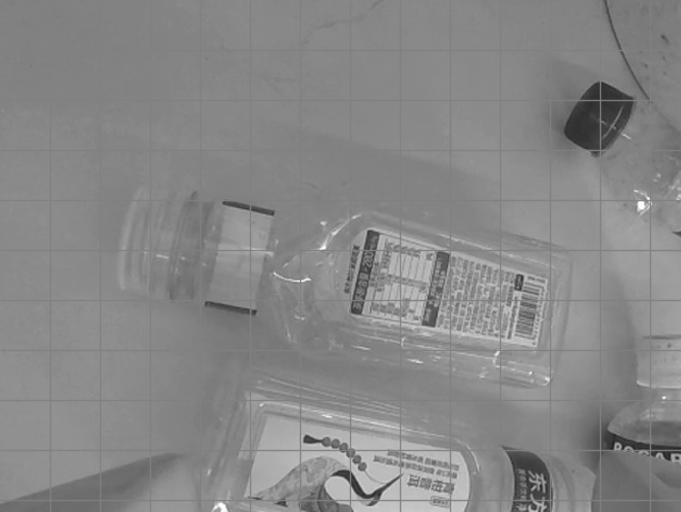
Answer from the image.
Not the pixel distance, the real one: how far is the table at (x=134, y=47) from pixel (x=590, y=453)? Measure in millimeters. 273 millimetres.
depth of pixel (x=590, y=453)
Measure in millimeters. 270 millimetres.
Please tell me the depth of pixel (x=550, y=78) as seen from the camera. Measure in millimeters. 281 millimetres.
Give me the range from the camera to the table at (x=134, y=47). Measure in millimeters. 242 millimetres.
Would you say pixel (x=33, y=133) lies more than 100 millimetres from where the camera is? Yes.
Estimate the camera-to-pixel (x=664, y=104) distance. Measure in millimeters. 286 millimetres.
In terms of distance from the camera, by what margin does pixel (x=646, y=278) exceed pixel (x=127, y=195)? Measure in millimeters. 49 millimetres.
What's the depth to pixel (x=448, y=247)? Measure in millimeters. 199 millimetres.
